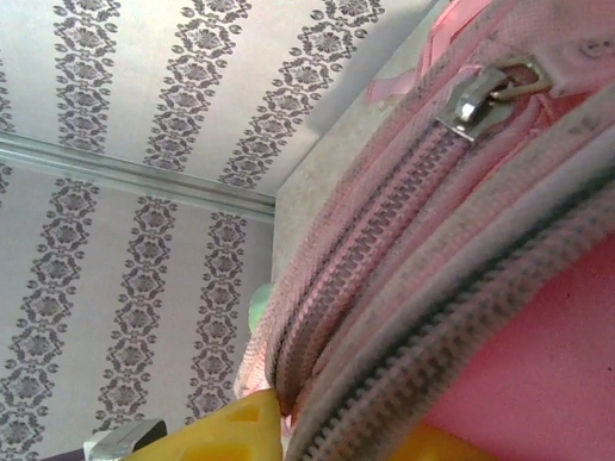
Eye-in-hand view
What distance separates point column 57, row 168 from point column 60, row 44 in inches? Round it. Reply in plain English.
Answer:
I'd say 10 in.
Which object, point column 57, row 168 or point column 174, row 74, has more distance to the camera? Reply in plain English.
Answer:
Point column 57, row 168 is further away.
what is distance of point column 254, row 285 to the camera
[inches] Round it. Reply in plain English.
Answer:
Looks like 34 in.
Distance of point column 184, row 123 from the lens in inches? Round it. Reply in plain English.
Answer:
Estimated at 28 in.
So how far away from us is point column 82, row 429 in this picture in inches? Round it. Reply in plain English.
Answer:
That's 26 in.
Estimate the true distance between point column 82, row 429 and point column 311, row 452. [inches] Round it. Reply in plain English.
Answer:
Around 28 in, point to point.
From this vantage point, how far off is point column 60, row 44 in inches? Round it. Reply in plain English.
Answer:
I'd say 23 in.
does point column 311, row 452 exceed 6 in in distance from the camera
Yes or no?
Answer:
No
